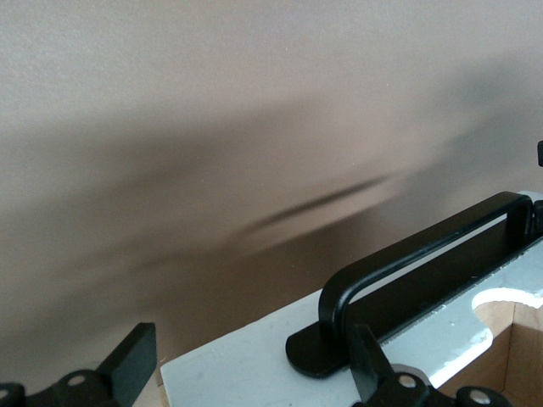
Q1. Which one is farther, camera-wise: point (189, 30) or point (379, 79)? Reply in plain English.
A1. Out of point (189, 30) and point (379, 79), the one further from the camera is point (379, 79).

Q2. is point (333, 15) closer than 14 inches to the camera
A2. yes

Q3. Camera distance of point (495, 206)? Reply in plain English.
A3. Judging by eye, point (495, 206) is 7.6 inches from the camera.

Q4. Give the depth of point (213, 68) relative to the camera. Reply in plain English.
A4. The distance from the camera to point (213, 68) comes out to 9.4 inches.

Q5. how far is it point (379, 79) to point (189, 30)
Reply in plain English.
A5. The Euclidean distance from point (379, 79) to point (189, 30) measures 7.3 inches.

Q6. How far is point (333, 15) located from point (459, 74)? Reply in plain English.
A6. Point (459, 74) lies at a distance from point (333, 15) of about 7.4 inches.

